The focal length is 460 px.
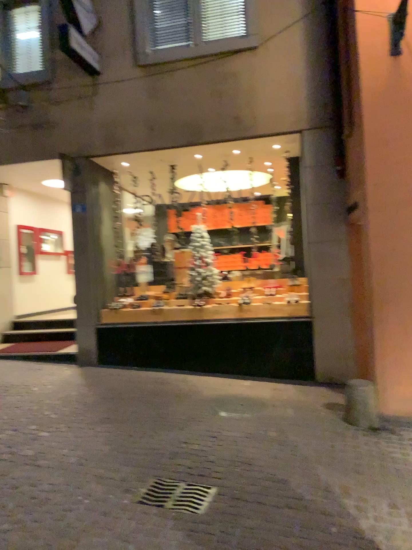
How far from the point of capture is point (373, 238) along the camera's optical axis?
488 centimetres

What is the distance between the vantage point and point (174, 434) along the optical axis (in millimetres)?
4141

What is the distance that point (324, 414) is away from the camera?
15.6 ft

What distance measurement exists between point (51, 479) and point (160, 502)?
0.85 meters

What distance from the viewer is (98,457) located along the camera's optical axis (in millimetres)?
3627

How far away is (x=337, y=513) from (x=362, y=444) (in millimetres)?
1244

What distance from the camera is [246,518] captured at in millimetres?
2824

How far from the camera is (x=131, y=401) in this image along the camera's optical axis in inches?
196

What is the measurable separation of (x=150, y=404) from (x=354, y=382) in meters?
2.16

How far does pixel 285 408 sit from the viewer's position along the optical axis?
491cm

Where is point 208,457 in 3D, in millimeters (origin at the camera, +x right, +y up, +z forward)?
(25, -1522, 3684)

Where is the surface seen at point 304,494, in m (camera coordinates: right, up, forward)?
(0.69, -1.55, 3.15)

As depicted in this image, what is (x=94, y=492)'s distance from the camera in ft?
10.2

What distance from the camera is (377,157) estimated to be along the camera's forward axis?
15.8 feet

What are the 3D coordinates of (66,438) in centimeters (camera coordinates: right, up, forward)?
(-121, -148, 398)
